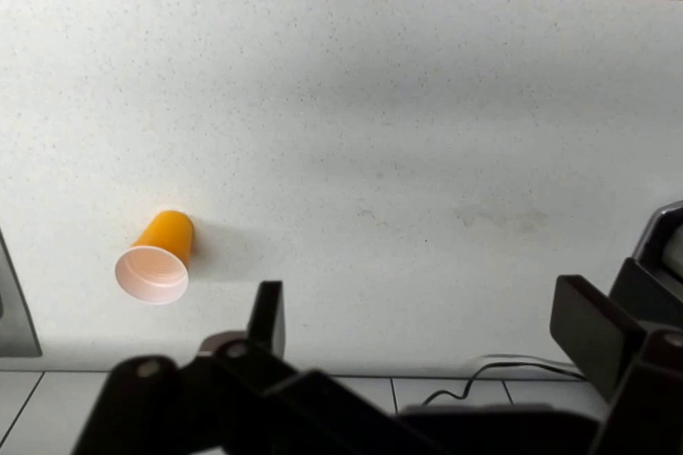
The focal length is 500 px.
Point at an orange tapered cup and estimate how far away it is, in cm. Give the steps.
Position in the image: (153, 262)
Edge pixels: (149, 302), (157, 214)
Size in pixels = sqrt((157 - 149)^2 + (302 - 214)^2) = 88 px
Physical size ≈ 12.1 cm
Depth = focal length * physical size / size in pixels = 500 * 12.1 / 88 = 68.8 cm
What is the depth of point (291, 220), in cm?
71.6
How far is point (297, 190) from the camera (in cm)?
68.9
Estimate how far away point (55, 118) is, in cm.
62.9
